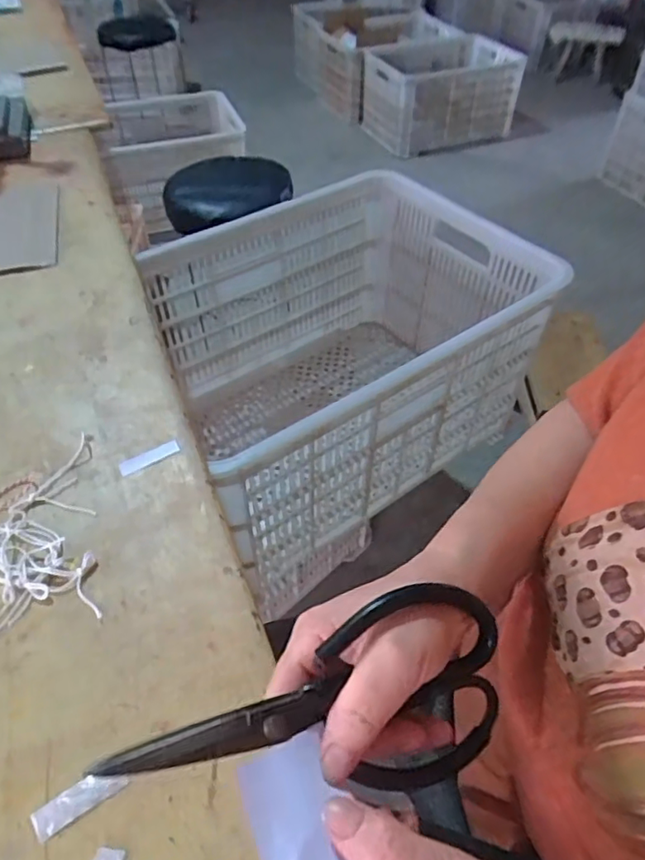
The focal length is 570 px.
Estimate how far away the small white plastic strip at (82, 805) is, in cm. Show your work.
Endpoints: (37, 838), (127, 778)
Physical size ≈ 5.6 cm
Apparent size = √((127 - 37)² + (838 - 778)²) = 108 px
Distance = focal length × physical size / apparent size = 570 × 5.6 / 108 = 29.6 cm
